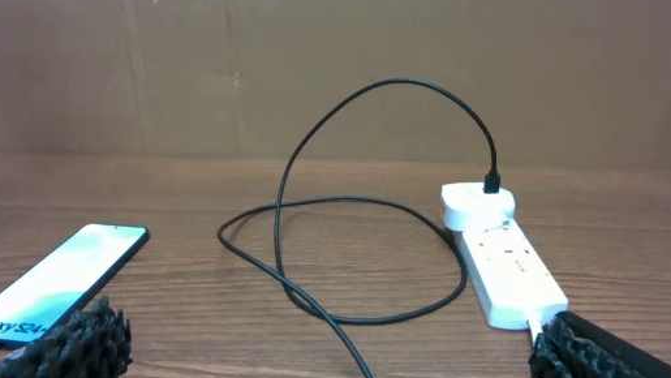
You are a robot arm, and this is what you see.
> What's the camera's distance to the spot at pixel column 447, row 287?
Looks like 38.1 cm.
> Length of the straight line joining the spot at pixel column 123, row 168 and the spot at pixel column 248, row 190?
roughly 20.6 cm
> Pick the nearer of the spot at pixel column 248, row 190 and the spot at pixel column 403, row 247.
It looks like the spot at pixel column 403, row 247 is nearer.
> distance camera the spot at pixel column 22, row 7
The depth is 57.3 cm.
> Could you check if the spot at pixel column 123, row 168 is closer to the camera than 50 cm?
No.
